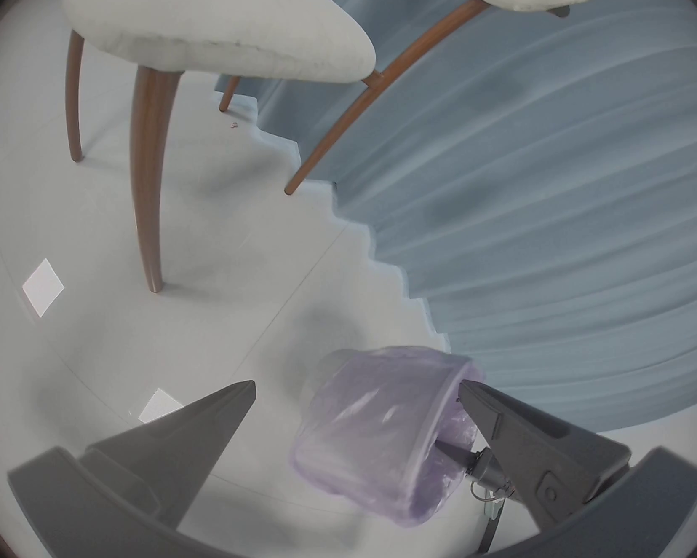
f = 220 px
> What's the range from the camera to the surface at (213, 277)? Round it.
42 centimeters.
> What's the range from the camera to the surface at (354, 86)? Round it.
45 centimeters.
> What's the range from the camera to the surface at (195, 126)? Round it.
44 centimeters.
> What's the range from the camera to the surface at (189, 341)? Round it.
36 centimeters.
> What's the range from the camera to the surface at (529, 400)? Round it.
91 centimeters.
> What's the range from the camera to the surface at (241, 140)? Round it.
53 centimeters.
